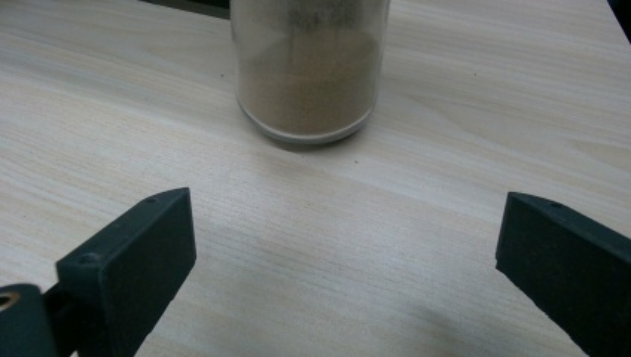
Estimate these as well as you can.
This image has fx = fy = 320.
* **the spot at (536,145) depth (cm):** 14
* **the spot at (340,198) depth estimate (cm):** 11
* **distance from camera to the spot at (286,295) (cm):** 9
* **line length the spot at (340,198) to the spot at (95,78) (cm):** 13
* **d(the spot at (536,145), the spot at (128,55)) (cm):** 19
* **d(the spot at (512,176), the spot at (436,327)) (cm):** 7
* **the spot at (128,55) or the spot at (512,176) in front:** spot at (512,176)
